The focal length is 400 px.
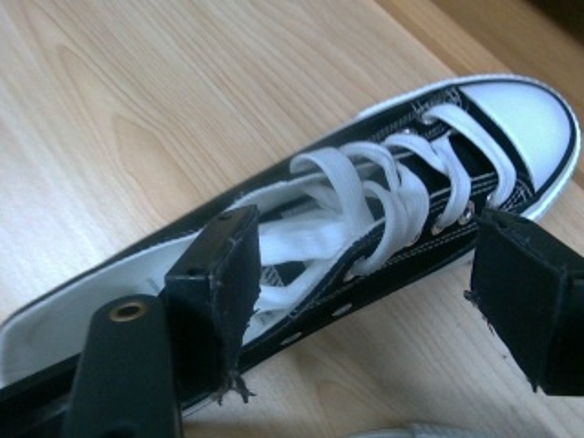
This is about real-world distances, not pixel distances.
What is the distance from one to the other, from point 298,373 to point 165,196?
0.360 ft

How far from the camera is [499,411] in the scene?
0.567 feet

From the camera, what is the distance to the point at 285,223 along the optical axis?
14.9cm

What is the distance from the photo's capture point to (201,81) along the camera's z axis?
0.233 metres

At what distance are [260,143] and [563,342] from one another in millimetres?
177

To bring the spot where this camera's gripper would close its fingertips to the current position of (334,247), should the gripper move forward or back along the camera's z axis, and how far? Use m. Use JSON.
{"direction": "forward", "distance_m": 0.033}

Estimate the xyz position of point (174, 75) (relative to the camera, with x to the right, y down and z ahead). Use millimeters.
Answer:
(-67, -82, 234)

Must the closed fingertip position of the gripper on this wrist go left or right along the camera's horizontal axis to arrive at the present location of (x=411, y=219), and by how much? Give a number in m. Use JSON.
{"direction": "right", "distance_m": 0.027}

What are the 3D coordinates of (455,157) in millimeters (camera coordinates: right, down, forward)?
(69, -26, 162)

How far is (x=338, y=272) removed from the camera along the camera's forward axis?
0.473 ft

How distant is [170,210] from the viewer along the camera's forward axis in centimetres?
20.6

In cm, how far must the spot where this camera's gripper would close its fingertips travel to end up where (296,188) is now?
4.8

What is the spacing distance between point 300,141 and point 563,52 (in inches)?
7.05

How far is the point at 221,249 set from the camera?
8.0 cm

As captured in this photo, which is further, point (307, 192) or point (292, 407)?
point (292, 407)

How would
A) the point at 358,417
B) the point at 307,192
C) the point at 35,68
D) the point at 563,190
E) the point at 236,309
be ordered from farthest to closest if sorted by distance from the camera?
1. the point at 35,68
2. the point at 563,190
3. the point at 358,417
4. the point at 307,192
5. the point at 236,309

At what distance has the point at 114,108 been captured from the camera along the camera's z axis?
226 millimetres

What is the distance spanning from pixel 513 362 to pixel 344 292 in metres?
0.098

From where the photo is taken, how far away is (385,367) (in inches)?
7.09

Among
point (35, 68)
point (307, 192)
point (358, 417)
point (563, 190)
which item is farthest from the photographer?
point (35, 68)

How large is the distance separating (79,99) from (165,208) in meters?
0.084

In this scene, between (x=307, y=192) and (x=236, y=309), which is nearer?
(x=236, y=309)

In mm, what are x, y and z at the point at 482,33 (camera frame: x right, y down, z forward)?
(121, -118, 240)

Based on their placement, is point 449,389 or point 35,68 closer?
point 449,389

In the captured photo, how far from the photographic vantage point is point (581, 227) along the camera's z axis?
0.202 metres

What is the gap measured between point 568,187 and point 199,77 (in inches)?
8.63

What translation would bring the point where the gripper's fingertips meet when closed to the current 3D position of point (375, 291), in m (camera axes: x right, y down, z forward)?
(0.015, 0.023, 0.049)
